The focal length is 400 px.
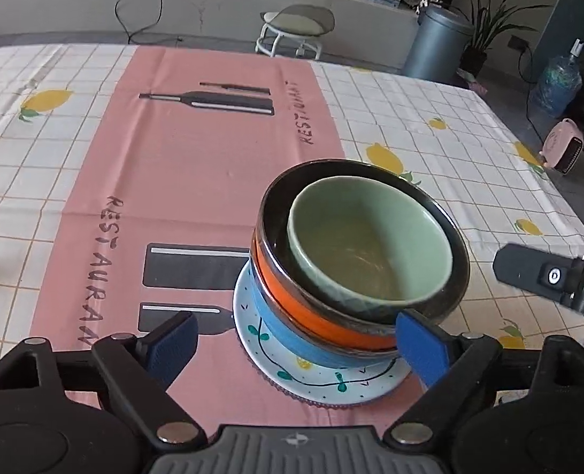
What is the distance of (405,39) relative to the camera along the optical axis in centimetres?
171.7

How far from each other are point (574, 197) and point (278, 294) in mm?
1801

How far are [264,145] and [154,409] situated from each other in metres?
0.398

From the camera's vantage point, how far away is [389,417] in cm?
26.0

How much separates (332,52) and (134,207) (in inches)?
65.52

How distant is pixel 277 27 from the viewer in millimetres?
1377

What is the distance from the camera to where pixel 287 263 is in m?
0.195

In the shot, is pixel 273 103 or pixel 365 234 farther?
pixel 273 103

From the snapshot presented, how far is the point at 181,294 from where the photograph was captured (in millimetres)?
292

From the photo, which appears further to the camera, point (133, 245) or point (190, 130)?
point (190, 130)

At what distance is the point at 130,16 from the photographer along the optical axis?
1442 millimetres

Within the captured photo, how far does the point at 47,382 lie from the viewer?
7.0cm

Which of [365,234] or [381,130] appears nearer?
[365,234]

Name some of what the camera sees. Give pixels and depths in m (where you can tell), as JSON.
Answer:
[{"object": "green bowl", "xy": [369, 239], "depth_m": 0.235}, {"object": "blue bowl", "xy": [291, 339]}, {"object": "stool", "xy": [294, 31], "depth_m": 1.407}, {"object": "orange-and-black bowl", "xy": [321, 311], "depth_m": 0.179}, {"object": "white patterned plate", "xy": [321, 373]}]

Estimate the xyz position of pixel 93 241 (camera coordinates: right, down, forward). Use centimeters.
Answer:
(-16.4, 0.5, 30.2)

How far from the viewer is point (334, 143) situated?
1.570 feet

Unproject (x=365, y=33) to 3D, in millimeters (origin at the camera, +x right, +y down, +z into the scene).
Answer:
(344, -952, 1678)

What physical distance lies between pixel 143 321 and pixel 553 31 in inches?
111.81
